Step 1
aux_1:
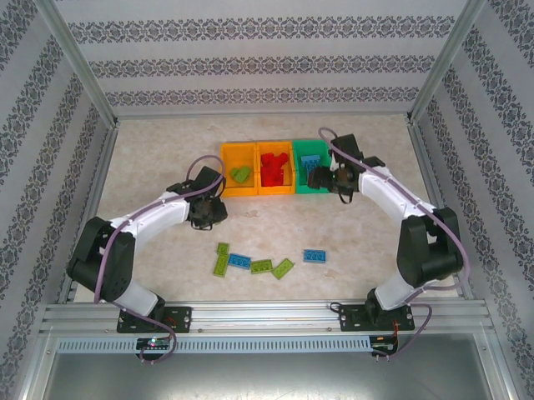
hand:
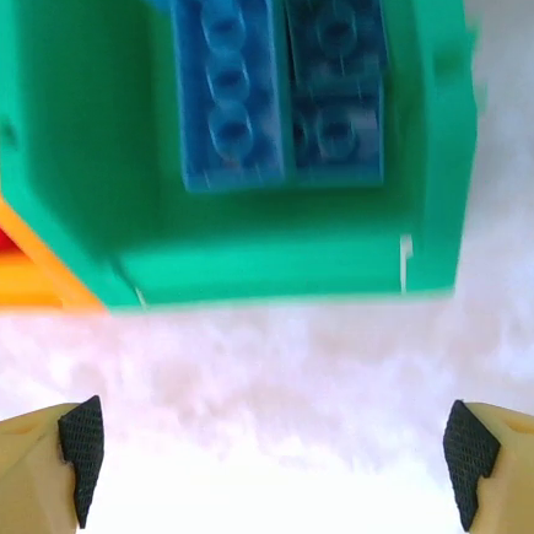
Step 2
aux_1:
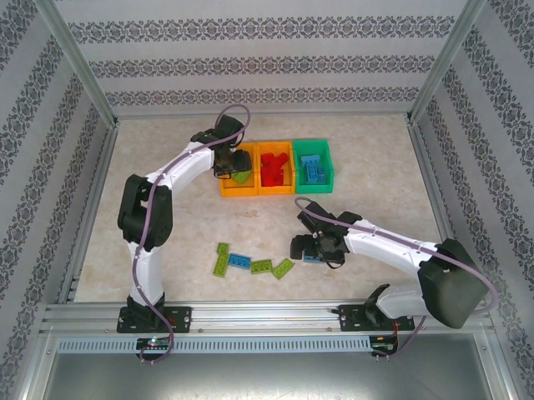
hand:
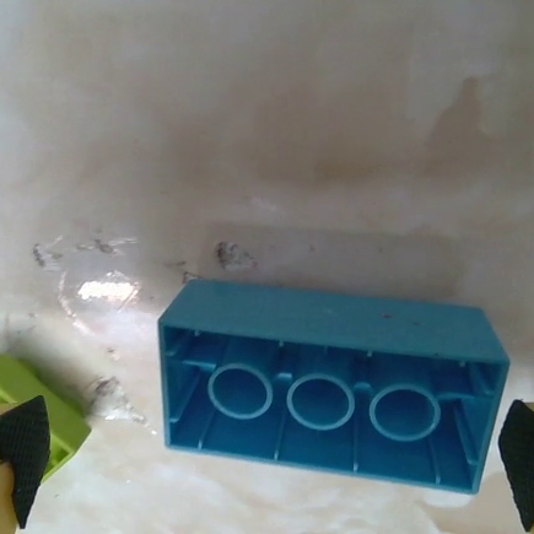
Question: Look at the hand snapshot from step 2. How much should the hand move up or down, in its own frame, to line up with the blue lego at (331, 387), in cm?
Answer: 0.3cm up

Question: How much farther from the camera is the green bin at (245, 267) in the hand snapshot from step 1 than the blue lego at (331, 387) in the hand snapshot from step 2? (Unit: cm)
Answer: 5.3cm

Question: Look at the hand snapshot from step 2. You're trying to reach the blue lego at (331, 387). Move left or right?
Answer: right

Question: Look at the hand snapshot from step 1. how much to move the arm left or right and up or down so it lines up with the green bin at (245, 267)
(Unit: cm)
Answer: 0.8cm left, 0.0cm up

